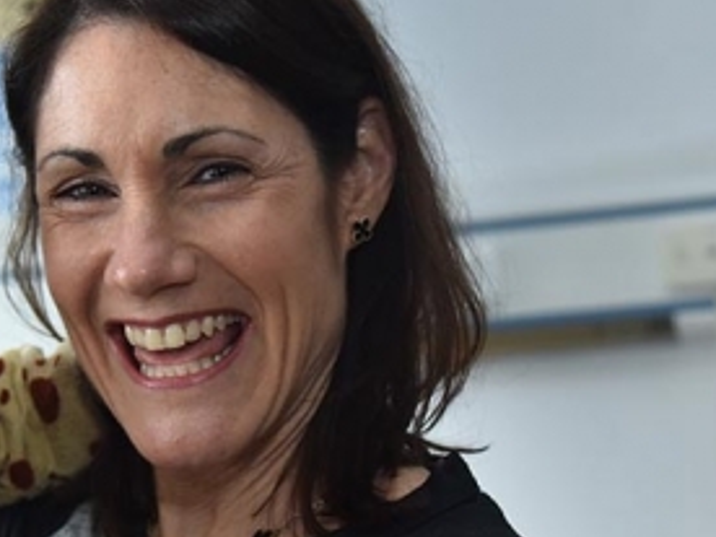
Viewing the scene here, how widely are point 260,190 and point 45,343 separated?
15.5 inches

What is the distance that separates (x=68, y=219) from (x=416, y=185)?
0.62 ft

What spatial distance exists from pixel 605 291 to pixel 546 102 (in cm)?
23

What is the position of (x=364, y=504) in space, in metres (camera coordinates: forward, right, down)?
(0.87, 0.00, 0.12)

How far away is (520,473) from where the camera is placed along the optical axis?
4.58ft

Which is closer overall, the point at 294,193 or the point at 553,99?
the point at 294,193

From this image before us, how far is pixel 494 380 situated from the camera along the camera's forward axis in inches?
58.7

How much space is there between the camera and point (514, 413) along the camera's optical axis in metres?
1.50

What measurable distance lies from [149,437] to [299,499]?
0.08 metres

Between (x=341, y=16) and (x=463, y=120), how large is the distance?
1.01 meters

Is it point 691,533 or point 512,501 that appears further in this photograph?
point 691,533

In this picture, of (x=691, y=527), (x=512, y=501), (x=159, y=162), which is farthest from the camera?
(x=691, y=527)

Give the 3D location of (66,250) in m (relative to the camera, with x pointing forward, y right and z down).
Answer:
(0.90, -0.15, -0.01)

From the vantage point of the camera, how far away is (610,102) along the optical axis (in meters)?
1.95

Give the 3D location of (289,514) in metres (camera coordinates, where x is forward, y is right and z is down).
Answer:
(0.90, -0.03, 0.13)

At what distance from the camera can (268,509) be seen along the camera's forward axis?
911 mm

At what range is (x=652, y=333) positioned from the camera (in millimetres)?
1811

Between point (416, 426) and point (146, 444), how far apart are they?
14 cm

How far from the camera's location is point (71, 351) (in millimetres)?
1024

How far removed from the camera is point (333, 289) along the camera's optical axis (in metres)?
0.93

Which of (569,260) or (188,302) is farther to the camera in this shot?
(569,260)

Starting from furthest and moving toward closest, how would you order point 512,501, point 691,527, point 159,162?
point 691,527 → point 512,501 → point 159,162

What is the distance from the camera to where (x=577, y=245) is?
1923 mm
